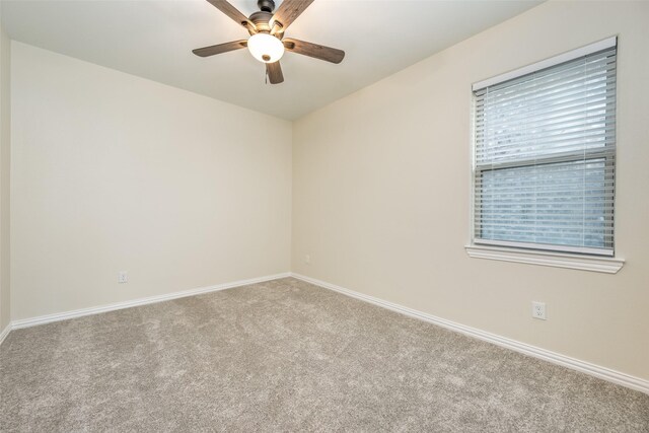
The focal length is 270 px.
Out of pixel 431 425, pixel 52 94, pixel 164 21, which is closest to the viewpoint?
pixel 431 425

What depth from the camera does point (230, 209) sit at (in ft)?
12.3

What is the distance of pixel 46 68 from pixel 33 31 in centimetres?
35

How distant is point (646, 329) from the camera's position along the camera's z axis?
5.14 ft

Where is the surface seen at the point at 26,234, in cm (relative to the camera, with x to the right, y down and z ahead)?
(-273, 17, 245)

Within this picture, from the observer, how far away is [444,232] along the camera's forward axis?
2.47 metres

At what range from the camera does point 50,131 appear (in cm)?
254

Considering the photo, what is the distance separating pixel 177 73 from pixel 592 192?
12.5 feet

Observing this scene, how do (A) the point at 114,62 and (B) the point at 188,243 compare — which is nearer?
(A) the point at 114,62

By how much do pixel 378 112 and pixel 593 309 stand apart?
98.3 inches

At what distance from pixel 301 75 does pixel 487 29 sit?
5.70 feet

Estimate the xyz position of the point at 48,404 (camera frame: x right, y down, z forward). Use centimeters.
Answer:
(-152, 103, 146)

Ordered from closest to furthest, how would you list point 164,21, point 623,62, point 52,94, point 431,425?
point 431,425
point 623,62
point 164,21
point 52,94

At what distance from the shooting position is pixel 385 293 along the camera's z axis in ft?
9.75

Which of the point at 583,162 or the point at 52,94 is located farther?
the point at 52,94

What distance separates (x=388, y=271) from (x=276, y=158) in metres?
2.47

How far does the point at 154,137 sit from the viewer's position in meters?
3.11

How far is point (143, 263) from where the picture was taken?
3049 millimetres

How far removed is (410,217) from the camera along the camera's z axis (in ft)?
8.98

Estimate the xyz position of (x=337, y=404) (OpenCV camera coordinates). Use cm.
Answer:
(7, 104, 148)

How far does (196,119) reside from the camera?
340 centimetres

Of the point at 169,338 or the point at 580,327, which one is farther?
the point at 169,338

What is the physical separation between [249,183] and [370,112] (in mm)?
1968
